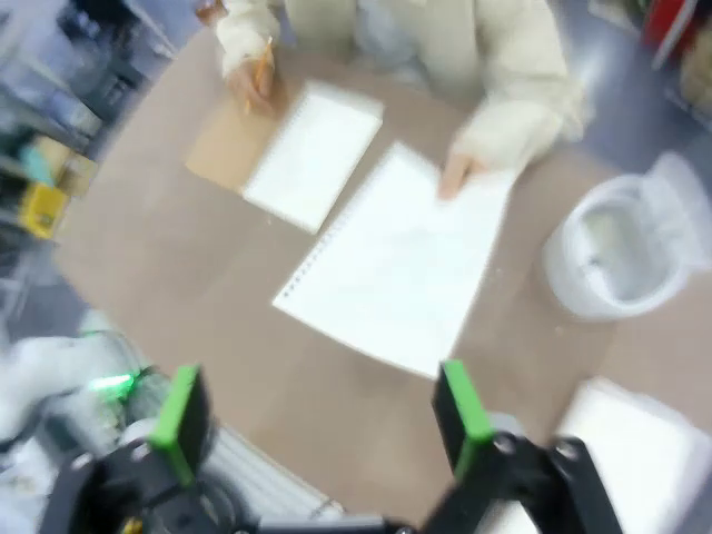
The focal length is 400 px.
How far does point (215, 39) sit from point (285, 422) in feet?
2.35

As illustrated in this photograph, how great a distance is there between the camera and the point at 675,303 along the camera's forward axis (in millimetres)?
429

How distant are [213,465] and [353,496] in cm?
35.0

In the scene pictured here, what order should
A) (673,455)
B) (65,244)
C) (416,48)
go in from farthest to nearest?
(65,244) → (416,48) → (673,455)

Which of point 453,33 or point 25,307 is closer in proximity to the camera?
point 453,33

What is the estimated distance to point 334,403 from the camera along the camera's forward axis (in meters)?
0.52

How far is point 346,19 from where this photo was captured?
58.1 cm

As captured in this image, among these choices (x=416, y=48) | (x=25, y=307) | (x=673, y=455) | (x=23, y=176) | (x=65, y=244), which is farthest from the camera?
(x=25, y=307)

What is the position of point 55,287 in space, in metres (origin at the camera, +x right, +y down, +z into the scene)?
(-1.798, 0.061, 1.944)

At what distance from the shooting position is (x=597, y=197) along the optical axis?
14.10 inches

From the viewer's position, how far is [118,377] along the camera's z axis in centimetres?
70.6

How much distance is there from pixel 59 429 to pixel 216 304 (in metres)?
0.63

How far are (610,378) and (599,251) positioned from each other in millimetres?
164

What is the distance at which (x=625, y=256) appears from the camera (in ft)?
1.43

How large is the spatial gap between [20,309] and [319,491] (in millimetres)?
2654

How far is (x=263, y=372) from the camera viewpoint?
54.7 centimetres

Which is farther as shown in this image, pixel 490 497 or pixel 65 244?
pixel 65 244

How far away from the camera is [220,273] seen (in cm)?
58.4

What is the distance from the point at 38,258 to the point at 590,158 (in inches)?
119.49

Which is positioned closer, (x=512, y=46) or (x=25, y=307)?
(x=512, y=46)

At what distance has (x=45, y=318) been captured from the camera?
194.3 centimetres

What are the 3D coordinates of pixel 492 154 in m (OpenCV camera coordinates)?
(0.158, -0.143, 0.439)

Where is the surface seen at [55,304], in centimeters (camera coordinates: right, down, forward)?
(-178.8, 16.0, 192.9)
